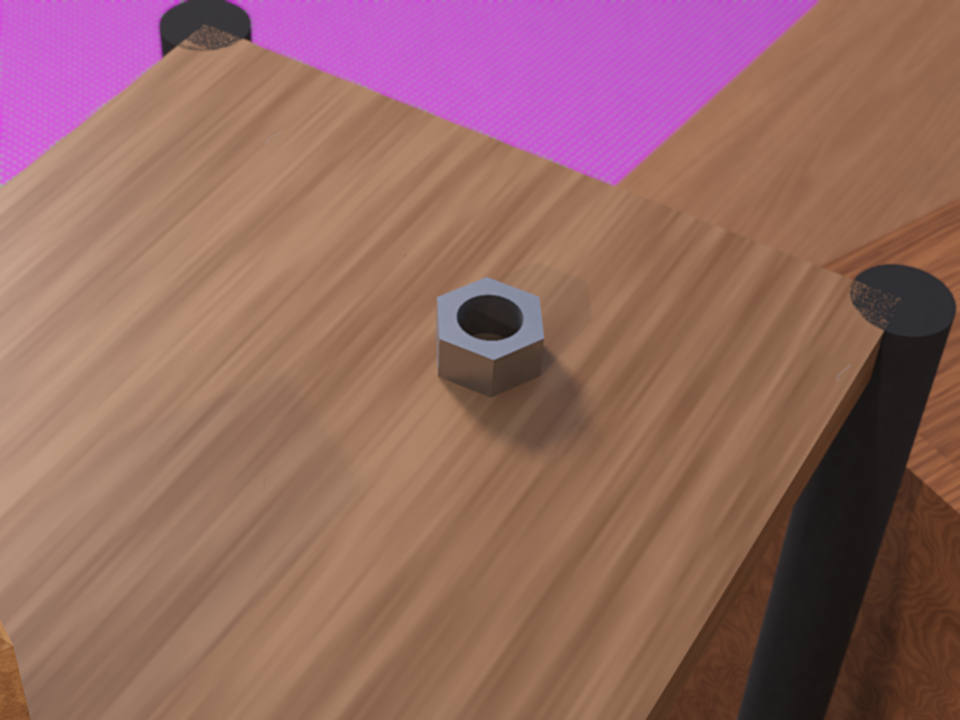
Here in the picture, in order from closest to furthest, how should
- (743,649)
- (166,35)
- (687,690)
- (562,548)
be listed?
(562,548), (166,35), (743,649), (687,690)

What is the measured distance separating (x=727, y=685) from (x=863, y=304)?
8.05 inches

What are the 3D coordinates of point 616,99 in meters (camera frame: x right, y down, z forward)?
(0.185, -0.354, 2.425)

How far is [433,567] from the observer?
302 millimetres

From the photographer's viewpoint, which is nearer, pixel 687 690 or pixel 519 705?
pixel 519 705

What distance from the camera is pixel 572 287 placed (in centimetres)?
35.3

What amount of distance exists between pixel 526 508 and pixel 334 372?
47 mm

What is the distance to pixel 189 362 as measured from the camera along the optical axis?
0.333 m

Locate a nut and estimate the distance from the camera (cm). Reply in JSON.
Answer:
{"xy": [489, 316], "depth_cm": 33.9}

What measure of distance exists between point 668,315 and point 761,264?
0.084 ft

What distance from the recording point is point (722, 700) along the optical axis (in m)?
0.534

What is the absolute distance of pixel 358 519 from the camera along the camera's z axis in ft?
1.012

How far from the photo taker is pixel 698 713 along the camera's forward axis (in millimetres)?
550

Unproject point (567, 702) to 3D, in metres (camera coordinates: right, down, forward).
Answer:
(0.014, 0.054, 0.284)

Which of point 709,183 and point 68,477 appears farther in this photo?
point 709,183

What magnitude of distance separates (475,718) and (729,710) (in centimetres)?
26.7

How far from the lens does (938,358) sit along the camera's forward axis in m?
0.357

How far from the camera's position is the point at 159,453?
0.317 m
